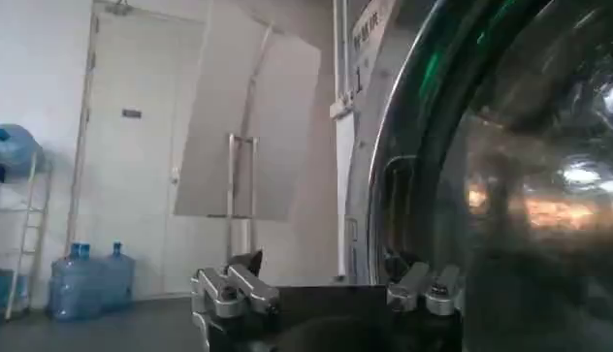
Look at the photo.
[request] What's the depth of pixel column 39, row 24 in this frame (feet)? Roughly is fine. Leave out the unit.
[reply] 9
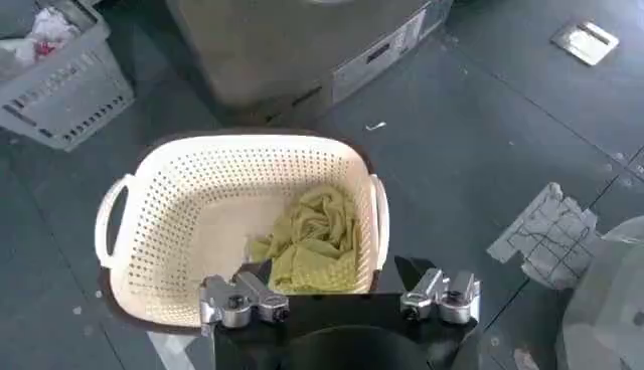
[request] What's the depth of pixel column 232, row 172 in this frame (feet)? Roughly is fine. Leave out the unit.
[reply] 2
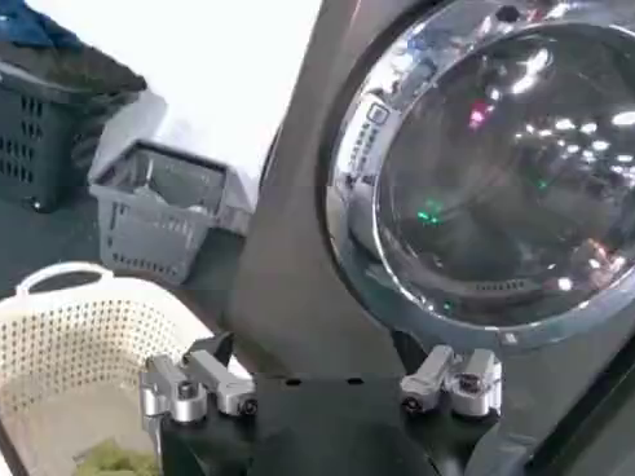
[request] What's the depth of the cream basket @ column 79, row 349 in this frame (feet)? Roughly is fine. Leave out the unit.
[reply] 2
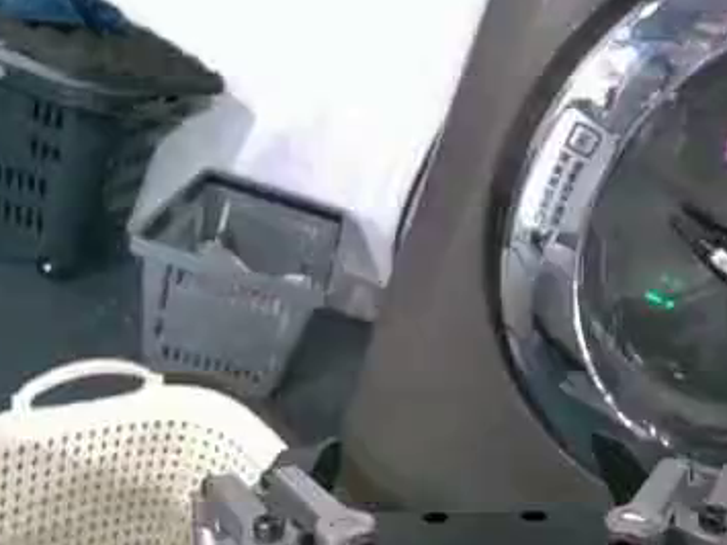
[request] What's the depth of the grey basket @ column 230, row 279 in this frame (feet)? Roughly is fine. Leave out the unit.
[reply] 3
